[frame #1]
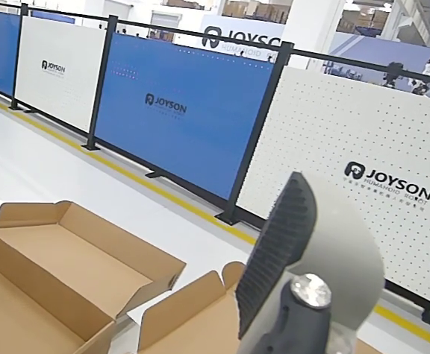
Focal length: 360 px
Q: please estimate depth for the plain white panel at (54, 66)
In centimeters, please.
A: 282 cm
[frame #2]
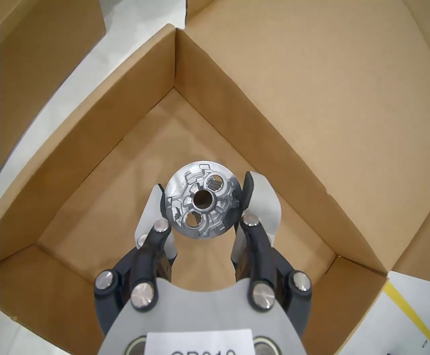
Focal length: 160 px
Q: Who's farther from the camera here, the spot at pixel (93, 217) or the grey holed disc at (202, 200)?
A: the spot at pixel (93, 217)
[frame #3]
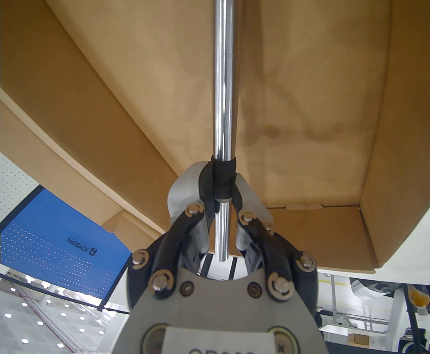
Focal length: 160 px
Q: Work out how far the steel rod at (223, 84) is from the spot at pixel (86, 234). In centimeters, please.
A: 198 cm
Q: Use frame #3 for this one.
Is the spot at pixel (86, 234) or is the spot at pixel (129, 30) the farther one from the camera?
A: the spot at pixel (86, 234)
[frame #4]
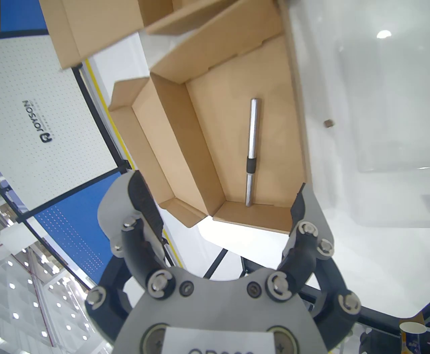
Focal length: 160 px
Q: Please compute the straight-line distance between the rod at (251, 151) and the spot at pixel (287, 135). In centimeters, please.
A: 6 cm
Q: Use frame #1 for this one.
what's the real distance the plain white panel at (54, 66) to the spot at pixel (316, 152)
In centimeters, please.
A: 218 cm
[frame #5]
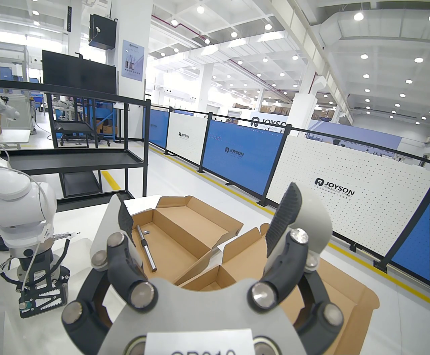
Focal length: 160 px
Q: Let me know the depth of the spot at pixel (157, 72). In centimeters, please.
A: 553 cm
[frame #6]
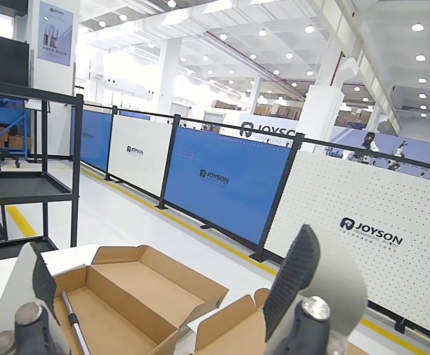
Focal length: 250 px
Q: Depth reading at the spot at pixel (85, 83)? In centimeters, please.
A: 562 cm
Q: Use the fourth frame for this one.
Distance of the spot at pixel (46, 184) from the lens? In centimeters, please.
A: 125 cm
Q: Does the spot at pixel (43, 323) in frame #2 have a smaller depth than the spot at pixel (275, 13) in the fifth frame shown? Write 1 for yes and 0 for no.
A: 1
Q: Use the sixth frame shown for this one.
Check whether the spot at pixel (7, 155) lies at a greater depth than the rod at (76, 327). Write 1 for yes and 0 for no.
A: 1
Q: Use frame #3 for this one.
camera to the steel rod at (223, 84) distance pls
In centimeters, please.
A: 9 cm
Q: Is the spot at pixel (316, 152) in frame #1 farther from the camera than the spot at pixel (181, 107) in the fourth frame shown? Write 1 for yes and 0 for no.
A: 1
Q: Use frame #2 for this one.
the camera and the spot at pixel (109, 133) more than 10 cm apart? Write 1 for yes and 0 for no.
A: 1
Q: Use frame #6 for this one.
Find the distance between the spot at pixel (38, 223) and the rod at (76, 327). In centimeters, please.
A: 193 cm
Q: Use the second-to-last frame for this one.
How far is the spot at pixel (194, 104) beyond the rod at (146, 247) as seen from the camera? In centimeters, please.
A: 515 cm
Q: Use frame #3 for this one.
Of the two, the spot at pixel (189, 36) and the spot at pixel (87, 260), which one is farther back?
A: the spot at pixel (87, 260)
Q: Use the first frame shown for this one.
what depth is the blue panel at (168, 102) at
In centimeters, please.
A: 234 cm
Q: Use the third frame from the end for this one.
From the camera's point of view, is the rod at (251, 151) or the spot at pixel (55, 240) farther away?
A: the spot at pixel (55, 240)
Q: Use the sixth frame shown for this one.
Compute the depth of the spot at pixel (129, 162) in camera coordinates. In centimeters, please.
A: 316 cm
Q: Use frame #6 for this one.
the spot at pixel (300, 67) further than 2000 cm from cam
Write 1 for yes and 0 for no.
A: 0
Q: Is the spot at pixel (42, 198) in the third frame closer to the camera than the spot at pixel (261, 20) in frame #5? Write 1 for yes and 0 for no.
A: 1
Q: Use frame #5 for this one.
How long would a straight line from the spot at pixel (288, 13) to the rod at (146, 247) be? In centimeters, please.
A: 362 cm
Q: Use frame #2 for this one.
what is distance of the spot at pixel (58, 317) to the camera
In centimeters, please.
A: 12 cm
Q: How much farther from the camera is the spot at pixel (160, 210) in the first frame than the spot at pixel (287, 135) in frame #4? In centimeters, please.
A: 187 cm
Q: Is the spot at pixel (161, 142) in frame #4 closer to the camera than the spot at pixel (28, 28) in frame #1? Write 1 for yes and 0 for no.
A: 1
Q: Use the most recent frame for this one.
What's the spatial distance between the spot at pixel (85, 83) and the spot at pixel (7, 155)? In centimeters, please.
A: 308 cm
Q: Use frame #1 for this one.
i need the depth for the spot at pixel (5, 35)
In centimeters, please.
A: 315 cm
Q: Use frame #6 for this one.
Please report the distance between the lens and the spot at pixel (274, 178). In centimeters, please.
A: 205 cm
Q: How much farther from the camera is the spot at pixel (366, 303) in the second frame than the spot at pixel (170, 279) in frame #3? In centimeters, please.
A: 10 cm
